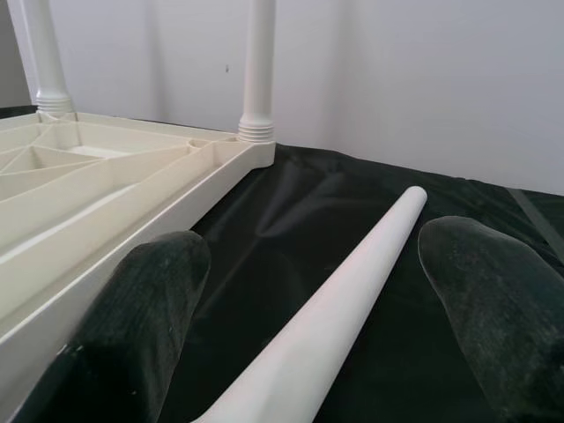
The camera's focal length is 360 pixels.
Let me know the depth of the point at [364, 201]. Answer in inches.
15in

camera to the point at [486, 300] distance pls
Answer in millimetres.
69mm

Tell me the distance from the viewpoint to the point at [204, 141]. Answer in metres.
0.44m

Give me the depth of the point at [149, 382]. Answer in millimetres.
65mm

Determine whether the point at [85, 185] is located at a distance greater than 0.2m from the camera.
Yes

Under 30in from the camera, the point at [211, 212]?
Yes

